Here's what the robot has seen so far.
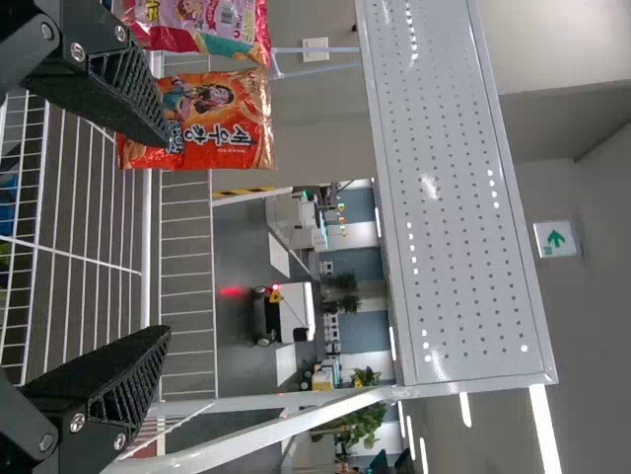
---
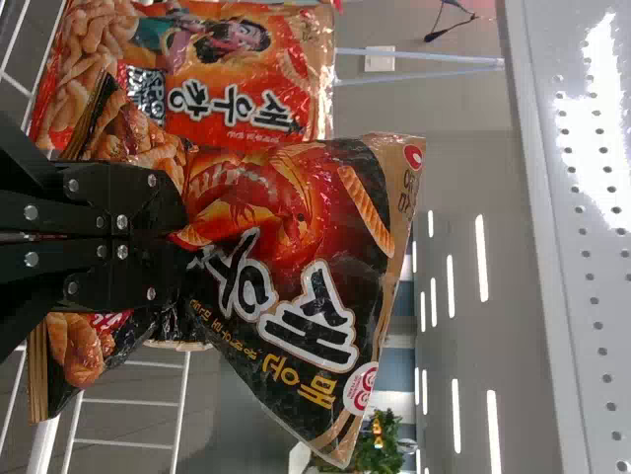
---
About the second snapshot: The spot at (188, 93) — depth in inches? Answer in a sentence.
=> Its depth is about 11.0 in.
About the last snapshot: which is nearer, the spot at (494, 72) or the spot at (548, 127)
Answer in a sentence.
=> It's the spot at (548, 127).
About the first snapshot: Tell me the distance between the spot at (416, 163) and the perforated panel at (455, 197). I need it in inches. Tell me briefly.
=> Roughly 2.9 in.
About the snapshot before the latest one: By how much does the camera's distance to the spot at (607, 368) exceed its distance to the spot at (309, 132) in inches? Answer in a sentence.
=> The spot at (607, 368) is farther by 14.9 in.
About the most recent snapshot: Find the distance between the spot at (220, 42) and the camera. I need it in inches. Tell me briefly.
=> 11.4 in, roughly.
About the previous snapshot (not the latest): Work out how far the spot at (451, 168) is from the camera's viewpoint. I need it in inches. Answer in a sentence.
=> It's 21.8 in away.
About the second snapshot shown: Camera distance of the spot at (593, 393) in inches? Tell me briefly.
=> About 9.4 in from the camera.
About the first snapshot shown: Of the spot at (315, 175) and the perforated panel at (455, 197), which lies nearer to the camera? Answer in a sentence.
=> The perforated panel at (455, 197) sits closer.
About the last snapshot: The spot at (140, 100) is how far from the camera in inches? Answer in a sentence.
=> It's 10.9 in away.
